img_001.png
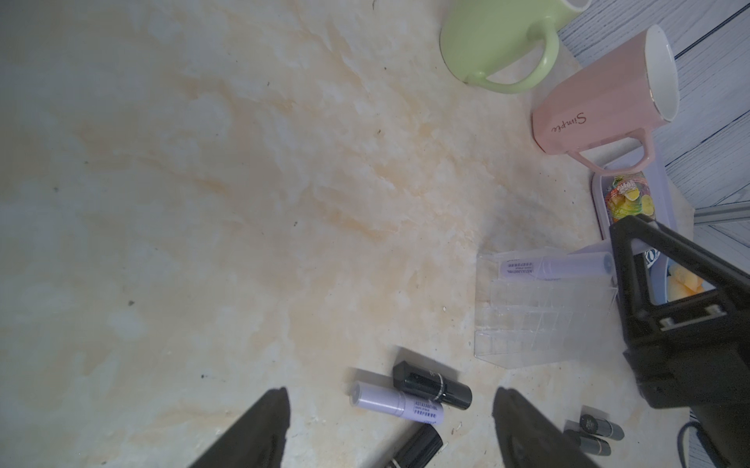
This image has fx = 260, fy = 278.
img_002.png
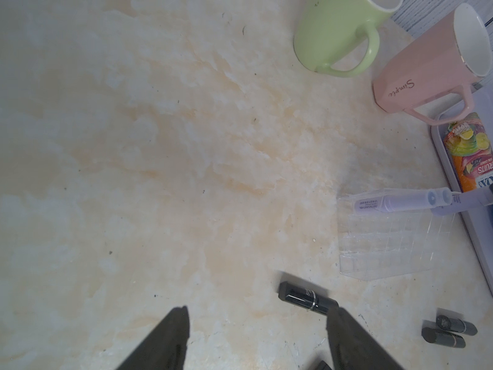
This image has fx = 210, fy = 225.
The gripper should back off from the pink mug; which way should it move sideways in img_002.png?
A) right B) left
B
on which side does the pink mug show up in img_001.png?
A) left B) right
B
